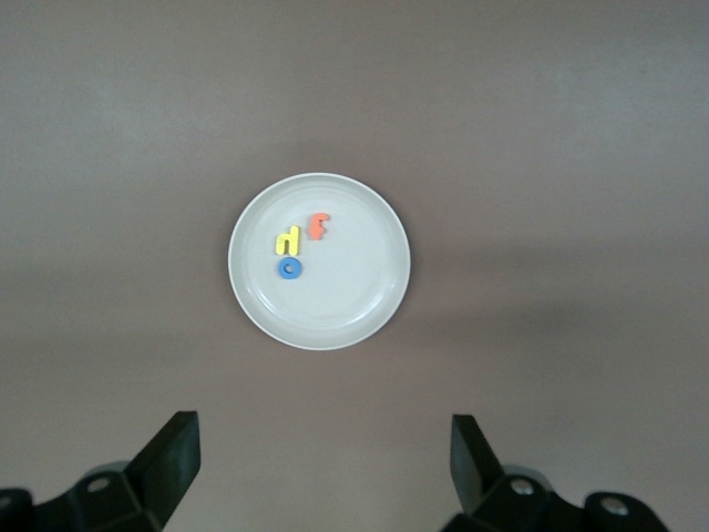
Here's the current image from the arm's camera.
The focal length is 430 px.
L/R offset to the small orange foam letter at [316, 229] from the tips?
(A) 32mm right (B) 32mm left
(B) 32mm left
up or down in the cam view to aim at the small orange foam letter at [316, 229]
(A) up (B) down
(A) up
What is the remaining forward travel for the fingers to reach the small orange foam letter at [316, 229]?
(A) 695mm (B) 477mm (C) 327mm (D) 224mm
(C) 327mm
